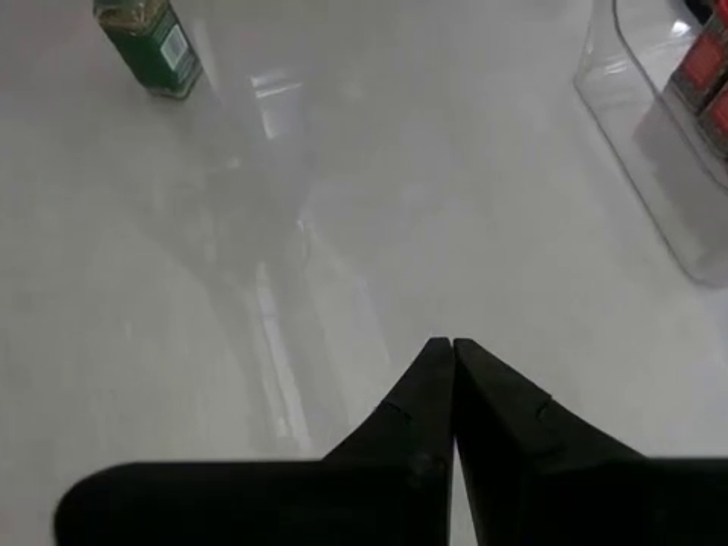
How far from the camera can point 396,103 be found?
43.6 centimetres

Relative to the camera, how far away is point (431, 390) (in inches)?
3.04

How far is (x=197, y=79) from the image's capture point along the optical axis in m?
0.464

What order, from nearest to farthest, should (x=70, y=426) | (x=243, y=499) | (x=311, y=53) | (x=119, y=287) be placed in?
(x=243, y=499) < (x=70, y=426) < (x=119, y=287) < (x=311, y=53)

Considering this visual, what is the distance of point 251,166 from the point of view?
422 millimetres

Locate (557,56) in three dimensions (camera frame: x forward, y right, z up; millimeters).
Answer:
(444, 181, 202)

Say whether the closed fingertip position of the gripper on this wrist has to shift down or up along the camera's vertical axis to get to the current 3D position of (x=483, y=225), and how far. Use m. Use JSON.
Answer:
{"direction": "up", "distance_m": 0.057}

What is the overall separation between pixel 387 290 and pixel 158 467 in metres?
0.335

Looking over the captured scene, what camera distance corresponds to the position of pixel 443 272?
1.218 feet

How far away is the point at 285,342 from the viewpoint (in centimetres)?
36.1

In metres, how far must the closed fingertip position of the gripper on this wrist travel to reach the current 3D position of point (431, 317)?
0.253

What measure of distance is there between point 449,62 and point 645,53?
18.5 centimetres

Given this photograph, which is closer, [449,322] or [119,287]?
[449,322]

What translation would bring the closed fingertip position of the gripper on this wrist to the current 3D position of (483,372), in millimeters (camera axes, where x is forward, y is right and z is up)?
(-23, 0, 2)

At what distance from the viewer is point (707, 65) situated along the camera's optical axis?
37.2 cm

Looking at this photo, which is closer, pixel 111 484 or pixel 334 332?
pixel 111 484

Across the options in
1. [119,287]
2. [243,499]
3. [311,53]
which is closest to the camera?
[243,499]

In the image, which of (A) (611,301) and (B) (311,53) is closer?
(A) (611,301)

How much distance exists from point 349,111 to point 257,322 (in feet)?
0.662

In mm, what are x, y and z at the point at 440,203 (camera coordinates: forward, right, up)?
(394, 62, 56)

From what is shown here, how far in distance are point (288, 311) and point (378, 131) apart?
0.175m

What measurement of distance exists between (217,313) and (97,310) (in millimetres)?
90

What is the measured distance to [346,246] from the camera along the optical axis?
386 millimetres

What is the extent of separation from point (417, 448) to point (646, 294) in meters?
0.356

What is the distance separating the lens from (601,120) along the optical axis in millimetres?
412

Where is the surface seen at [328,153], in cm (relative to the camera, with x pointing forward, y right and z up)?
(42.1, -2.9, 10.1)

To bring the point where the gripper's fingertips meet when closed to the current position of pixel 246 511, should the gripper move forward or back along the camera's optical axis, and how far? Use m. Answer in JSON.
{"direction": "back", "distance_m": 0.071}
